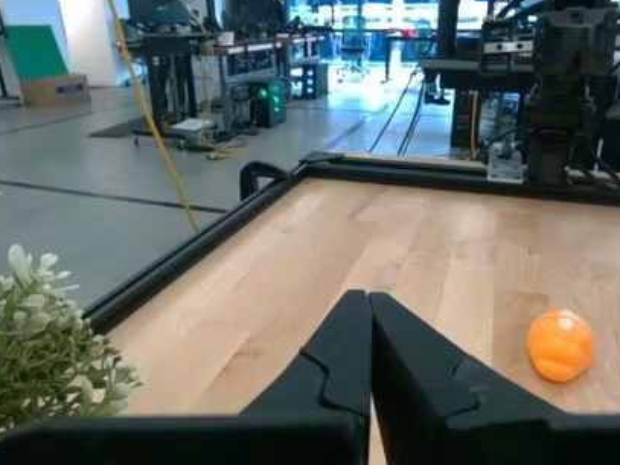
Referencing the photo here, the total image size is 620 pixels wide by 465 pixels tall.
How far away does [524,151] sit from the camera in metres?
0.73

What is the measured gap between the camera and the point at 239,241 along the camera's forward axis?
0.58 metres

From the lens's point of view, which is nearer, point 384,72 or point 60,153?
point 60,153

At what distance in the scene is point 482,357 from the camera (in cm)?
37.2

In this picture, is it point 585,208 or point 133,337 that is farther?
point 585,208

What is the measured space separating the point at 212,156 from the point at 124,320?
11.890 feet

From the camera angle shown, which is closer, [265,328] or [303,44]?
[265,328]

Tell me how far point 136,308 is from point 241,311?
0.310 ft

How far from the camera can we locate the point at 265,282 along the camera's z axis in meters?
0.49

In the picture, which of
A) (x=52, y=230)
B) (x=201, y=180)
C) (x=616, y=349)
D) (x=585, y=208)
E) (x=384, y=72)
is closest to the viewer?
(x=616, y=349)

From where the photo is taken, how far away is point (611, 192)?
2.182 ft

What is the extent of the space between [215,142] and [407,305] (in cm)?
397.8

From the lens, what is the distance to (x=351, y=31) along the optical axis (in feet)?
16.42

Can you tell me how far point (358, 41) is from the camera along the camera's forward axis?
16.298ft

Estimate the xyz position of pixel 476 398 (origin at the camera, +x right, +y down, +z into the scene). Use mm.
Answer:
(21, 21, 61)

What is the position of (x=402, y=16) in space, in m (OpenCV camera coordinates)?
(0.915, -2.130, 4.806)

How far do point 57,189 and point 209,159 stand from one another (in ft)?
3.58

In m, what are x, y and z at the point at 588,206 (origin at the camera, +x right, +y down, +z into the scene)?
(0.383, -0.036, 0.662)

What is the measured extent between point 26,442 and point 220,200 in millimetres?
3075

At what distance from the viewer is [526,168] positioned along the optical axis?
0.73m

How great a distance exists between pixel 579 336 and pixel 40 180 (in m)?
3.79

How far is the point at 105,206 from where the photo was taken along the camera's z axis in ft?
9.82

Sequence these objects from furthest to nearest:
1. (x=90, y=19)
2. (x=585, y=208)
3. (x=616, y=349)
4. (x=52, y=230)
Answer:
1. (x=90, y=19)
2. (x=52, y=230)
3. (x=585, y=208)
4. (x=616, y=349)
